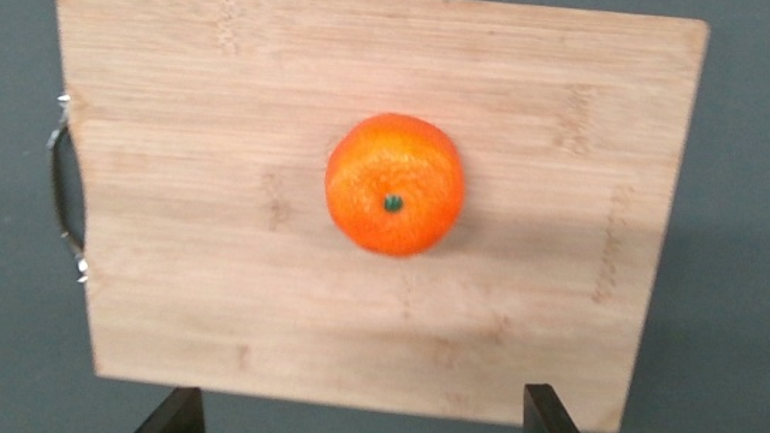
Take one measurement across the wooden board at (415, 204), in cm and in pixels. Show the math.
Actual size ≈ 32.4 cm
Edges: (82, 175), (664, 227)
Size in the image = √((664 - 82)² + (227 - 175)²) = 584 px
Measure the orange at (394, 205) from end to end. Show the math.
Actual size ≈ 6.8 cm
Edges: (394, 113), (394, 255)
Size in the image = 255 - 113 = 142 px
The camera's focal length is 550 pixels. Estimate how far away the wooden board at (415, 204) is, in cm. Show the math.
Distance = focal length × actual size / size in the image = 550 × 32.4 / 584 = 30.5 cm
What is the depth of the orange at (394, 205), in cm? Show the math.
Distance = focal length × actual size / size in the image = 550 × 6.8 / 142 = 26.3 cm
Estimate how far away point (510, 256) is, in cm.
30.4
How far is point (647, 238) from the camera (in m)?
0.30
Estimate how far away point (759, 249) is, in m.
0.30
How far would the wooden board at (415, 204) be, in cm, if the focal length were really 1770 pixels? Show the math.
Distance = focal length × actual size / size in the image = 1770 × 32.4 / 584 = 98.2 cm
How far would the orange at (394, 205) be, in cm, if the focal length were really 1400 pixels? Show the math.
Distance = focal length × actual size / size in the image = 1400 × 6.8 / 142 = 67.0 cm
